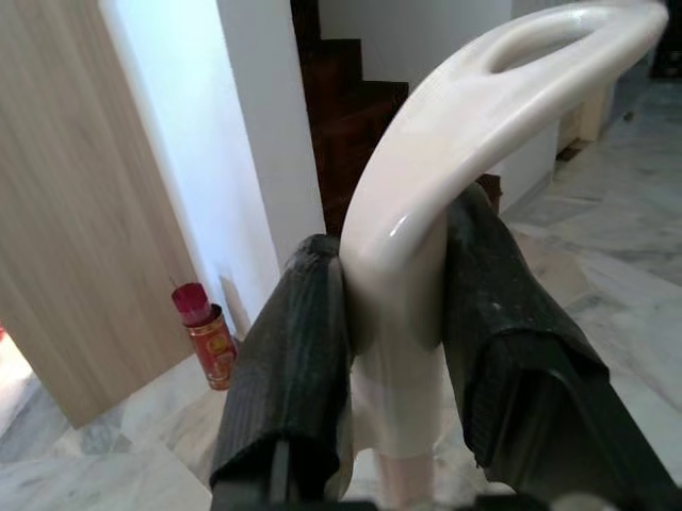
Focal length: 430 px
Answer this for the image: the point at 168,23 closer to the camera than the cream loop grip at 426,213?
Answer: no
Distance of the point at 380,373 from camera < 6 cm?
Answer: no
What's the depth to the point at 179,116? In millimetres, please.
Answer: 888 mm
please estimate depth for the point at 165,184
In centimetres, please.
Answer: 108.8 cm
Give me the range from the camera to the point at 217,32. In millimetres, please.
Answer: 704 mm
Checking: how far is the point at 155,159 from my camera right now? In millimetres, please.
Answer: 1059 mm
